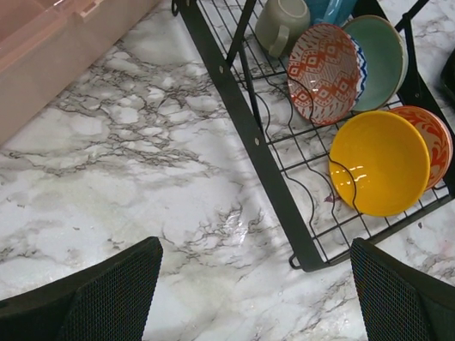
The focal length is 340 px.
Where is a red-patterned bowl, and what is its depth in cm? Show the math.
Location: (435, 139)
Edges: (411, 105), (444, 174)
Apparent size = sqrt((444 - 411)**2 + (174 - 105)**2) = 76 px
Real size ~ 9.2 cm
Distance = focal length * real size / apparent size = 340 * 9.2 / 76 = 41.2 cm
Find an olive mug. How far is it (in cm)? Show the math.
Location: (282, 21)
Edges: (262, 9), (299, 36)
Apparent size = sqrt((299 - 262)**2 + (36 - 9)**2) = 46 px
Real size ~ 5.7 cm
Distance = focal length * real size / apparent size = 340 * 5.7 / 46 = 42.1 cm
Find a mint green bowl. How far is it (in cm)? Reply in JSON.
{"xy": [384, 57], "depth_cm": 41.9}
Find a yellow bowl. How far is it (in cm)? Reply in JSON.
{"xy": [379, 161], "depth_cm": 41.1}
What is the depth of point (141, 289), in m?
0.126
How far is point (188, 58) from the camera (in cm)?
43.3
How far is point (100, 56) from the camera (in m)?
0.393
